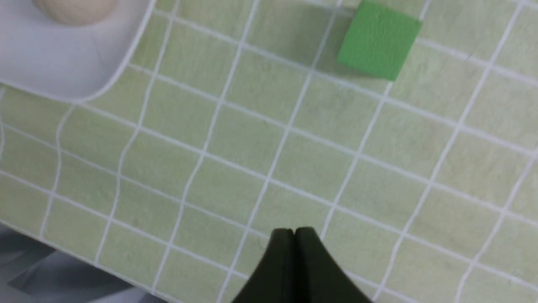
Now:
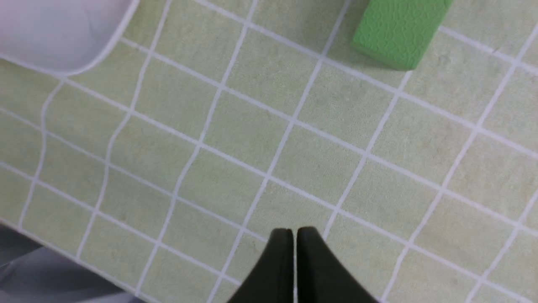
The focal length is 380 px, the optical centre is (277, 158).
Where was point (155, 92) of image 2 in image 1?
[160, 108]
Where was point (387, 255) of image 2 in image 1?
[382, 245]
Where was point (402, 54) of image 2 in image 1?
[383, 67]
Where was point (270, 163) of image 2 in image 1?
[269, 167]
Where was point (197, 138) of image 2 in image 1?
[201, 148]
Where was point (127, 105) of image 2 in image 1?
[135, 122]
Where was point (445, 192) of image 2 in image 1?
[434, 185]
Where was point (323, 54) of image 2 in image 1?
[312, 67]
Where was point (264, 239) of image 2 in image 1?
[267, 237]
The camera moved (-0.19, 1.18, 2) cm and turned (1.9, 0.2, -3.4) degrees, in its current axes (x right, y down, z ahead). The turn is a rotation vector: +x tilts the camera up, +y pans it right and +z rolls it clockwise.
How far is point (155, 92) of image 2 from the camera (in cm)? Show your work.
In image 1: (160, 108)
Lens distortion: small
Without the rotation = (160, 108) rotated by (-1.9, -0.2, 3.4) degrees = (162, 114)
Shift in y = 114 - 92 = 22 px
Pixels from centre = 114 - 158 = -44 px
Depth = (focal length * move down - pixels from centre * move ahead) / shift = (380 * 1.18 - (-44) * 2) / 22 = (448.4 - (-88)) / 22 = 536.4 / 22 = 24.4 cm
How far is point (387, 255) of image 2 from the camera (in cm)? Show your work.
In image 1: (382, 245)
Lens distortion: small
Without the rotation = (382, 245) rotated by (-1.9, -0.2, 3.4) degrees = (376, 264)
Shift in x = 376 - 387 = -11 px
Pixels from centre = 376 - 277 = 99 px
Depth = (focal length * move right - pixels from centre * move ahead) / shift = (380 * (-0.19) - 99 * 2) / (-11) = (-72.2 - 198) / (-11) = -270.2 / (-11) = 24.6 cm
